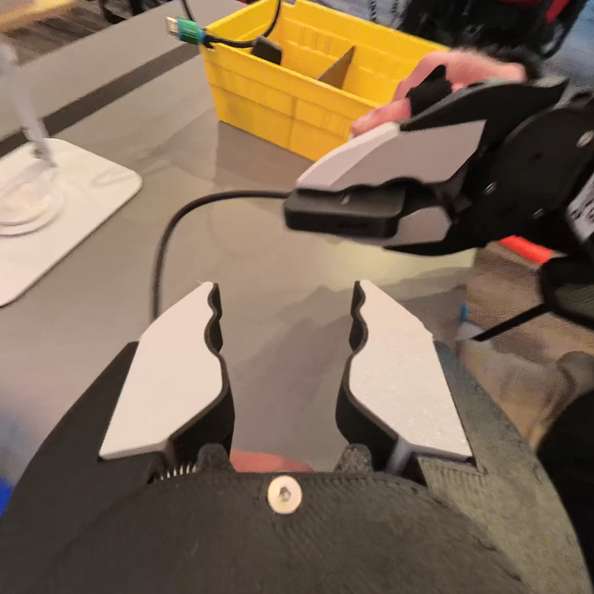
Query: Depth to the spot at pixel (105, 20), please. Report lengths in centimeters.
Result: 205.0 centimeters
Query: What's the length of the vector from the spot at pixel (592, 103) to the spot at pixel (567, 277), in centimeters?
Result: 19.7 centimeters
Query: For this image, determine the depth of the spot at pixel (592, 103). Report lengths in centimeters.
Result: 13.5 centimeters
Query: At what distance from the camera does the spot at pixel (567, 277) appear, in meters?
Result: 0.273 meters
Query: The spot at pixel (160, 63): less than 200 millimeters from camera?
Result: nope
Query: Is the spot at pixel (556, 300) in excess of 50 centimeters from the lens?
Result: nope
